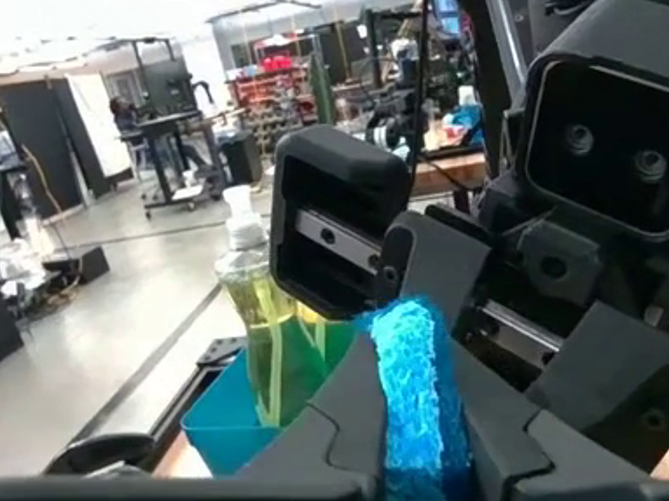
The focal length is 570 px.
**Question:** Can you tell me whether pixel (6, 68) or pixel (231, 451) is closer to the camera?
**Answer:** pixel (231, 451)

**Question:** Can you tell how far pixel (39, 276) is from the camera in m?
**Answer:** about 4.25 metres

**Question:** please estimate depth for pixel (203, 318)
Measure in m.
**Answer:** about 3.41 metres

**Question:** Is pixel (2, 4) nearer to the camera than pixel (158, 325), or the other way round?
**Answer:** pixel (158, 325)

